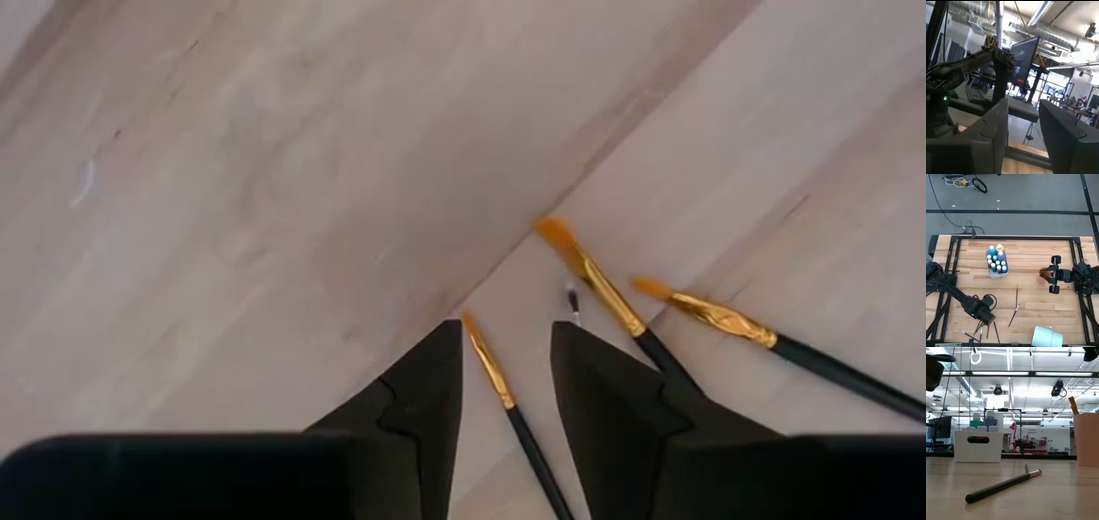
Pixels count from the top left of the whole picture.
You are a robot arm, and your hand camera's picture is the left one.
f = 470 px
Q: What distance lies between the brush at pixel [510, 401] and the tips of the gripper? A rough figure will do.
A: about 0.04 metres
